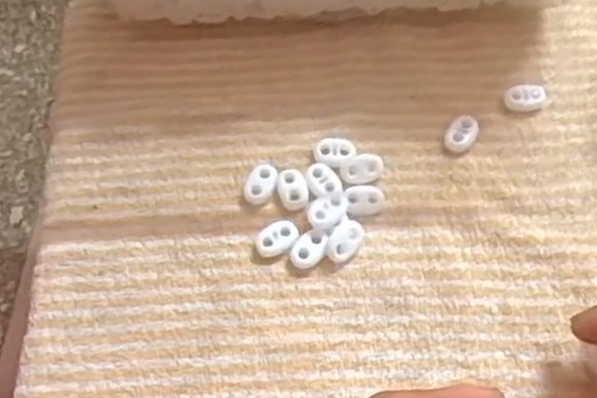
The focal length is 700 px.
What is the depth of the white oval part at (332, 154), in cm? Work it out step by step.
Edges: (312, 152), (357, 152)
Actual span ≈ 2.4 cm
Span in pixels = 357 - 312 = 45 px
Depth = focal length · actual span / span in pixels = 700 · 2.4 / 45 = 37.3 cm
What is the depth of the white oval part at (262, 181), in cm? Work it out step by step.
Edges: (260, 163), (260, 205)
Actual span ≈ 2.2 cm
Span in pixels = 205 - 163 = 42 px
Depth = focal length · actual span / span in pixels = 700 · 2.2 / 42 = 36.7 cm
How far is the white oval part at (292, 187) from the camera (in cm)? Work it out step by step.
Edges: (292, 168), (292, 211)
Actual span ≈ 2.2 cm
Span in pixels = 211 - 168 = 43 px
Depth = focal length · actual span / span in pixels = 700 · 2.2 / 43 = 35.8 cm
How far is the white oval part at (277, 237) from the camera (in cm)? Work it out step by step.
Edges: (255, 250), (297, 228)
Actual span ≈ 2.4 cm
Span in pixels = √((297 - 255)² + (250 - 228)²) = 47 px
Depth = focal length · actual span / span in pixels = 700 · 2.4 / 47 = 35.7 cm
